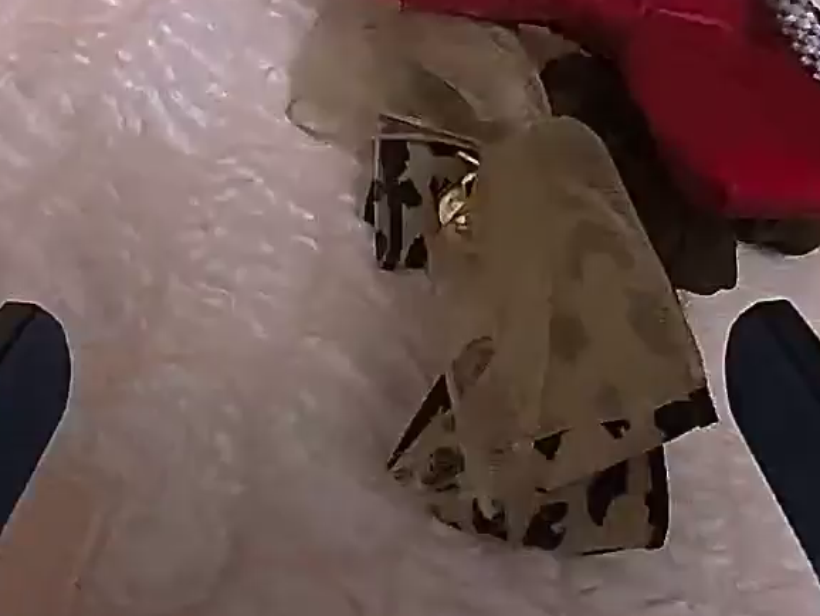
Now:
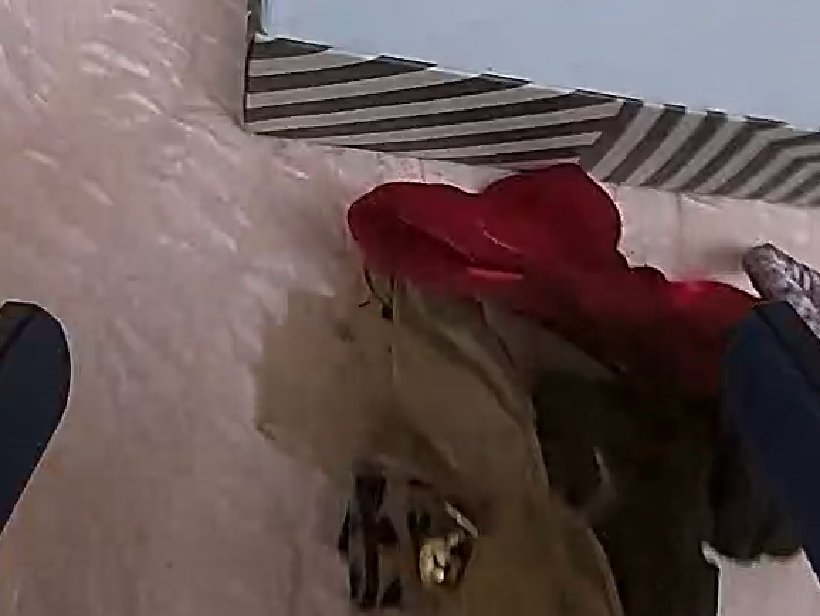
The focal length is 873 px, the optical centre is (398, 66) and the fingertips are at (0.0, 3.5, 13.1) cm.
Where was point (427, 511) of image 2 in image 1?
[448, 175]
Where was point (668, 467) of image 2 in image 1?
[676, 128]
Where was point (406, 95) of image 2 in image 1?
out of view
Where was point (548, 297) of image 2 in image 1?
[545, 1]
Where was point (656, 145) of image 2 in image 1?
out of view
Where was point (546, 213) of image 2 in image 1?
out of view
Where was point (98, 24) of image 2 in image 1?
out of view
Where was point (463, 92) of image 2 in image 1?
out of view
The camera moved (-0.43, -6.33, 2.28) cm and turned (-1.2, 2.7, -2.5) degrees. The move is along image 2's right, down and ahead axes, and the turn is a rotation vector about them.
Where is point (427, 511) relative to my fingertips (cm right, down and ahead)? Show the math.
Same point in image 1: (448, 175)
Lens distortion: too large to triangulate
Estimated depth ≈ 14.0 cm
Right of the camera ≈ 0.5 cm
Down from the camera ≈ 7.9 cm
From the fingertips = (right, down, depth) - fingertips = (0.5, 7.9, 14.0) - (0.0, 3.5, 13.1) = (0.5, 4.4, 0.9) cm
Between the fingers? no
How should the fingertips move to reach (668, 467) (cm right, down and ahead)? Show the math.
Same point in image 1: (676, 128)
Lens distortion: too large to triangulate
Estimated depth ≈ 14.5 cm
Right of the camera ≈ 5.0 cm
Down from the camera ≈ 7.5 cm
From the fingertips = (right, down, depth) - fingertips = (5.0, 7.5, 14.5) - (0.0, 3.5, 13.1) = (5.0, 4.0, 1.4) cm
Between the fingers? no
